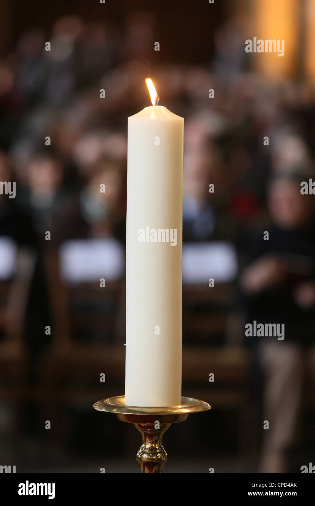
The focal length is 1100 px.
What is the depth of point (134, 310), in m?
1.370
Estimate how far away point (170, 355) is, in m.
1.373
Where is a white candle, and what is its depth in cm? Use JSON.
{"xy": [155, 257], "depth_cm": 136.8}
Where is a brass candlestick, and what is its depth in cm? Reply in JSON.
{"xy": [151, 425], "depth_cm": 136.8}
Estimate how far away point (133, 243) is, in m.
1.368
